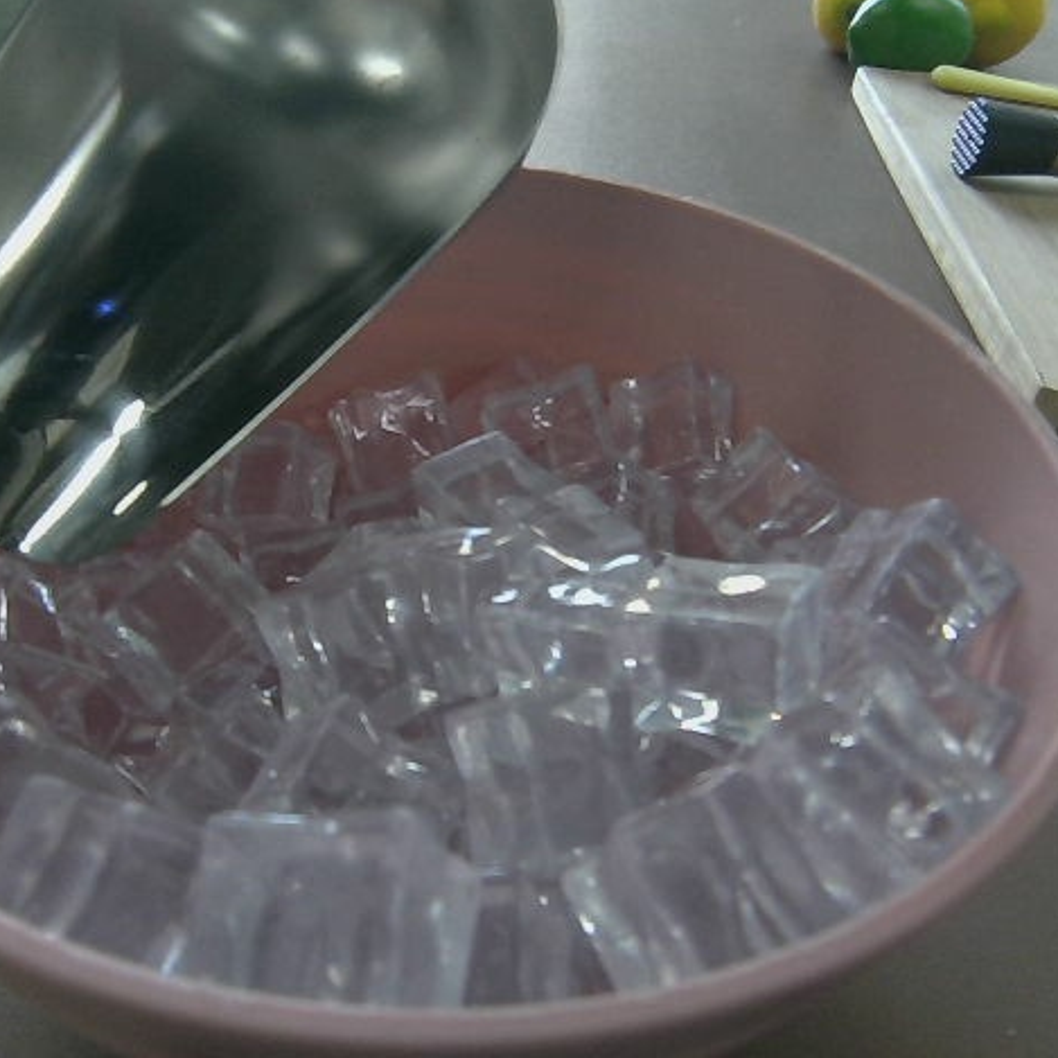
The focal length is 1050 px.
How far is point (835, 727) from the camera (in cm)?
15.2
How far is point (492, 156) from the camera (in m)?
0.178
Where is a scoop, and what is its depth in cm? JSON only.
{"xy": [195, 172], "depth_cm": 16.7}
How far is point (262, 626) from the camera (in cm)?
20.0
